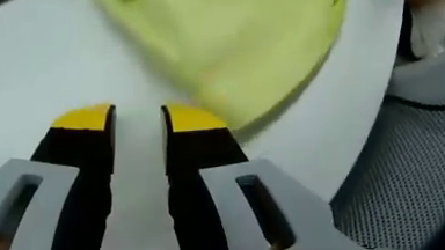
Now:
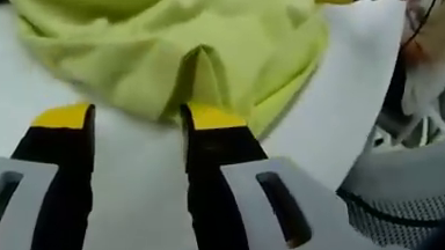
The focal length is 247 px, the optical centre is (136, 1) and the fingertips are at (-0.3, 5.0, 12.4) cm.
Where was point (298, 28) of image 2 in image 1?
out of view
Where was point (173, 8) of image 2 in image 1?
out of view
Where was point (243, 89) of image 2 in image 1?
[293, 25]
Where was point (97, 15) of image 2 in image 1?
out of view
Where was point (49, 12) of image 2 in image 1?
out of view
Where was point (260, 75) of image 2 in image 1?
[303, 10]
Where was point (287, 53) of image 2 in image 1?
out of view
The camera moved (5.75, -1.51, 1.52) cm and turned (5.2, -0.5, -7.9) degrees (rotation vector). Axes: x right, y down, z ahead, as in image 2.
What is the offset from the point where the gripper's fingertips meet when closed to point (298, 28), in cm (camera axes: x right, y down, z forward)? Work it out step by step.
In image 1: out of view, so can't triangulate
Depth ≈ 19.0 cm
Right of the camera ≈ 14.9 cm
Down from the camera ≈ 2.5 cm
From the fingertips = (right, down, depth) − fingertips = (14.9, 2.5, 19.0) − (-0.3, 5.0, 12.4) = (15.2, -2.5, 6.6) cm
Between the fingers? no
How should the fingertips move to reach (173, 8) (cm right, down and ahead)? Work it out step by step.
In image 1: out of view, so can't triangulate
Depth ≈ 19.3 cm
Right of the camera = (x − centre x) × depth / focal length = (173 − 136) × 19.3 / 247 = 2.9 cm
Down from the camera = (y − centre y) × depth / focal length = (8 − 1) × 19.3 / 247 = 0.5 cm
From the fingertips = (right, down, depth) − fingertips = (2.9, 0.5, 19.3) − (-0.3, 5.0, 12.4) = (3.2, -4.5, 6.9) cm
Between the fingers? no
